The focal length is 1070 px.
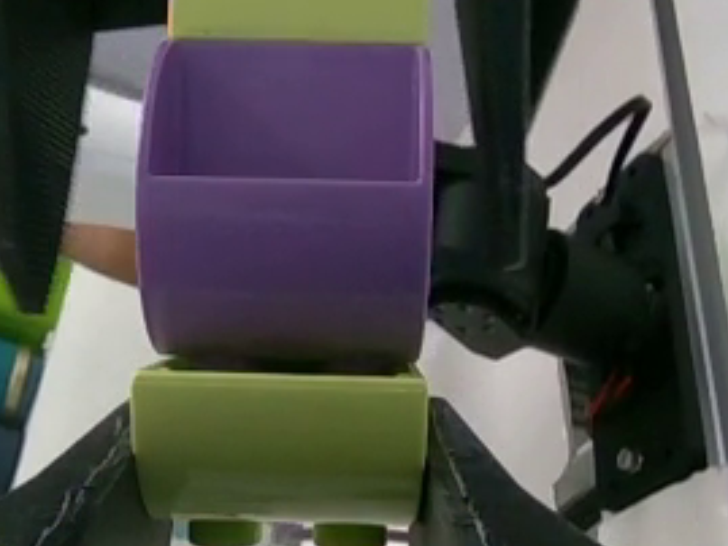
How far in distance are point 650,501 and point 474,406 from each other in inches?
8.85

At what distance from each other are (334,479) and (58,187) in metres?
0.074

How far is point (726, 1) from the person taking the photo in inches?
23.74

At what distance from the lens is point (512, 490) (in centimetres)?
10.3

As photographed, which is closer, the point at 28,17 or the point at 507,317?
the point at 28,17

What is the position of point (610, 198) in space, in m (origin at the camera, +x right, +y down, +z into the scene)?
(0.141, -0.043, 0.616)

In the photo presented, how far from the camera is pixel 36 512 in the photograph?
0.310 feet

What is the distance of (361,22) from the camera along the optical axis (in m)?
0.129

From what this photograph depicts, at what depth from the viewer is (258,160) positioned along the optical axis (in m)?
0.125

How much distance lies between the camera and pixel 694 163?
577 millimetres

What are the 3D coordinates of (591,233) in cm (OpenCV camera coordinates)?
(13.2, -2.3, 62.3)

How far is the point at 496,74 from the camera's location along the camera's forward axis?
0.480 feet

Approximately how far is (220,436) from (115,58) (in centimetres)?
71.8

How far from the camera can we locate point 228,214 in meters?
0.118

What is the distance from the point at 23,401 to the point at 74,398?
40.7 centimetres

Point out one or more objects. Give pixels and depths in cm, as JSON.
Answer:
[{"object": "yellow-green brick", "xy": [280, 444], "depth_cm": 12.0}, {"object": "purple brick", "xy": [285, 193], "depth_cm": 11.8}]

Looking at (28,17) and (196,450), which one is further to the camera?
(28,17)
